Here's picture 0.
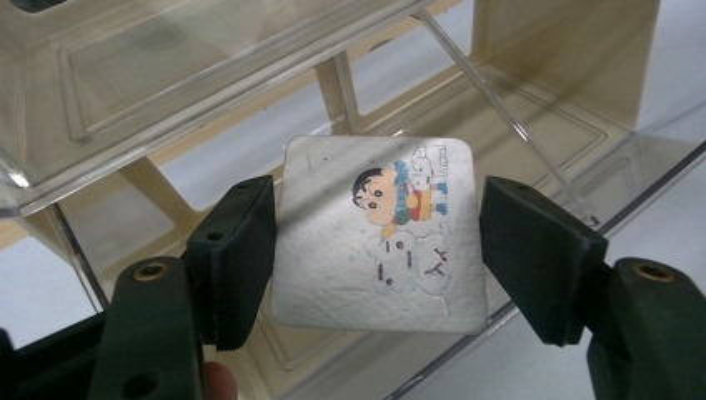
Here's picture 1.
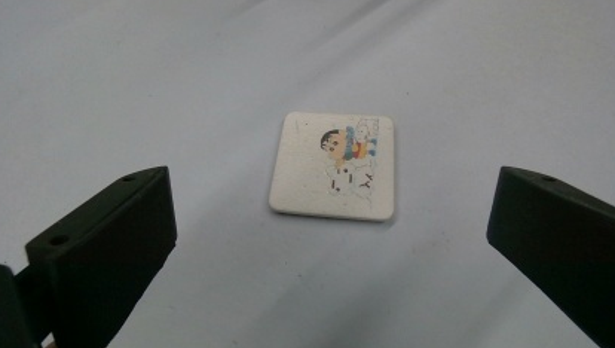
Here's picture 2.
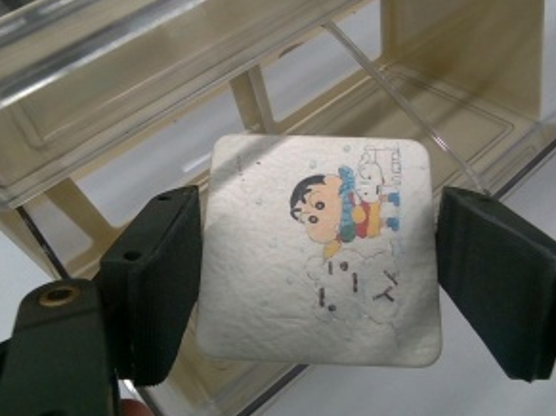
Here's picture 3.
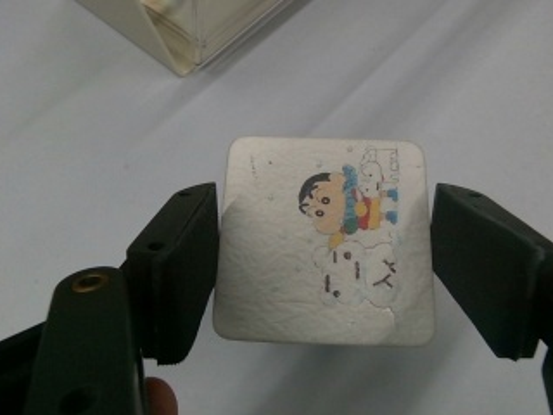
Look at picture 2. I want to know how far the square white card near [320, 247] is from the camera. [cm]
8.9 cm from the camera.
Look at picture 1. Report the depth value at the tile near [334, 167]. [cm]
Roughly 16.4 cm from the viewpoint.
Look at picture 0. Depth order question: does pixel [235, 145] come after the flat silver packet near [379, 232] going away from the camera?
Yes
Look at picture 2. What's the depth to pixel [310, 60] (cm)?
Roughly 35.6 cm from the viewpoint.
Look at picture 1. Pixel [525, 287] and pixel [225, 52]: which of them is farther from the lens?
Looks like pixel [225, 52].
